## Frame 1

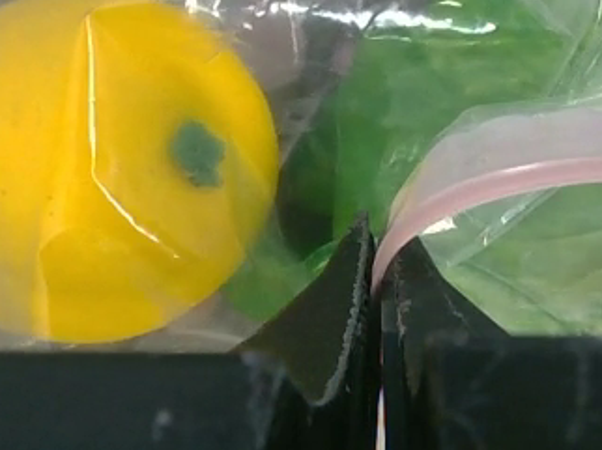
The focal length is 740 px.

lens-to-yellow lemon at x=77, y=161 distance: 14.4 centimeters
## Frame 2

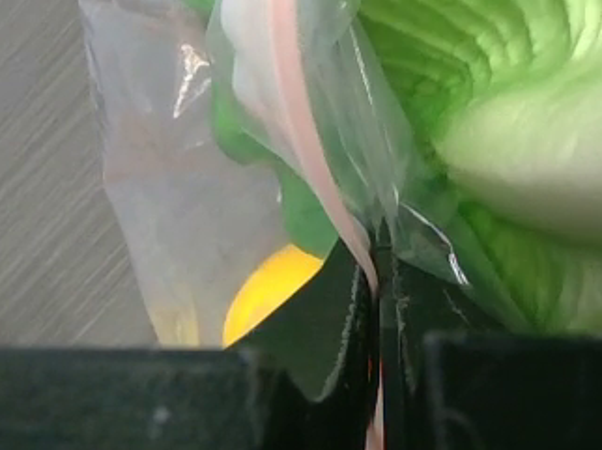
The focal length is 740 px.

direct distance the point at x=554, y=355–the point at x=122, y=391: 1.9 centimeters
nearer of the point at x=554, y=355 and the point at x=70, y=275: the point at x=554, y=355
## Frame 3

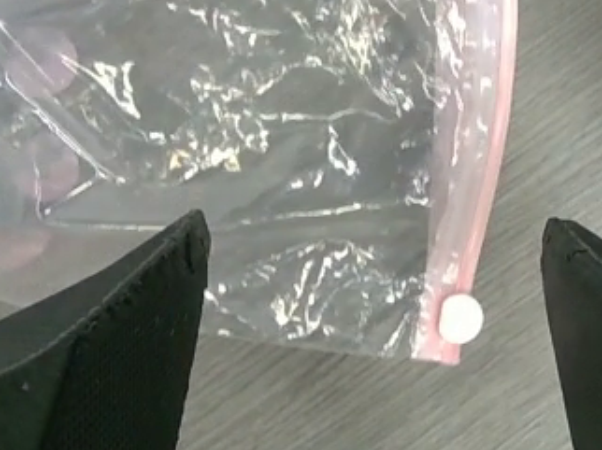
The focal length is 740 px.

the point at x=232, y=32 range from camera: 27.9 centimeters
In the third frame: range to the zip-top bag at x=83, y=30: 28.7 centimeters
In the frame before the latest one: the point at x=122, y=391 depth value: 3.5 centimeters
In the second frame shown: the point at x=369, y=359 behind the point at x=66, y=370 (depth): 5.8 centimeters
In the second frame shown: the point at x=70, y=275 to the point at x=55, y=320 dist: 2.4 centimeters
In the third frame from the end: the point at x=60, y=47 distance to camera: 15.1 centimeters
